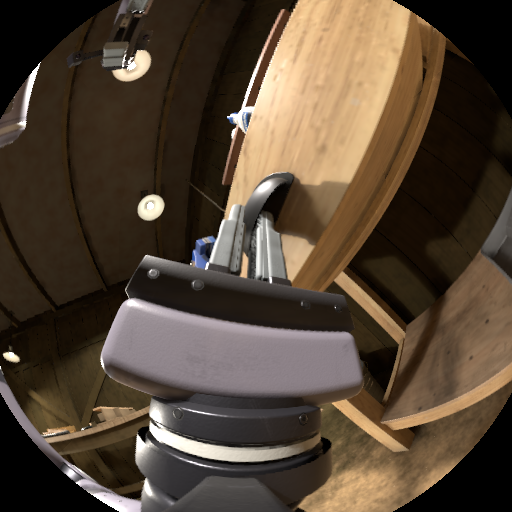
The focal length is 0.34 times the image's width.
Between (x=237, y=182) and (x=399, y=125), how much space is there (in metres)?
0.211

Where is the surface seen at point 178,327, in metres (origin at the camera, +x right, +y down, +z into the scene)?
(-0.023, 0.021, 0.046)

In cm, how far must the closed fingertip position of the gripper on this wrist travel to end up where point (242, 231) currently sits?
4.1

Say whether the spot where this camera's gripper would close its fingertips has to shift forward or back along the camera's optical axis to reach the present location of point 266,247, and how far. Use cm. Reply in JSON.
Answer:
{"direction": "back", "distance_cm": 4.4}

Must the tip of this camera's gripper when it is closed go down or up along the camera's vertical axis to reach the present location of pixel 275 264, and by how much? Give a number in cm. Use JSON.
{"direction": "down", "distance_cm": 3.5}

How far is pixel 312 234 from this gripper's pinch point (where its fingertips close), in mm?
55

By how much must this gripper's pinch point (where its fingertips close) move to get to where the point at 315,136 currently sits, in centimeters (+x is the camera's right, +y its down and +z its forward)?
(5.1, -6.0, -4.6)

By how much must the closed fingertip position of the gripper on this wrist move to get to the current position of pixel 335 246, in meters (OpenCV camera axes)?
(0.122, 0.016, 0.086)

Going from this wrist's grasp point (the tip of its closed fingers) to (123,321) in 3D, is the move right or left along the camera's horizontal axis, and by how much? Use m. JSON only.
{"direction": "left", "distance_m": 0.035}

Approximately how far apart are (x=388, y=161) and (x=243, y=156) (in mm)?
197

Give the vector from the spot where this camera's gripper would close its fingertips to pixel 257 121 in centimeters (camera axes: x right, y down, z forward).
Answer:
(0.7, -10.0, -1.6)

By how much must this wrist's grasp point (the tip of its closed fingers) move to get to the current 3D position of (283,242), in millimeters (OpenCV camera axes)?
(31, 17, 10)

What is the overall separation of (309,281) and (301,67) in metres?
0.284

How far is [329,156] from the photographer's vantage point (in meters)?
0.104

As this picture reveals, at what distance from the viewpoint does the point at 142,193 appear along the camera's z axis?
144.0 cm

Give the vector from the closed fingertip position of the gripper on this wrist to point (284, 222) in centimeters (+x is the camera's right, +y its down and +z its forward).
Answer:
(3.1, 0.0, 0.2)

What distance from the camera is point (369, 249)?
2.298 feet

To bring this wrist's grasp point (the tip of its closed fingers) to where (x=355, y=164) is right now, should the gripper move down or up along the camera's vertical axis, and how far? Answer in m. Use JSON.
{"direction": "up", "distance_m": 0.031}

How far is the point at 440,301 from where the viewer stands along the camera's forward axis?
41.0 centimetres

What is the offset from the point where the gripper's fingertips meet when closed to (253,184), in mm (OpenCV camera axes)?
(3, -41, 14)
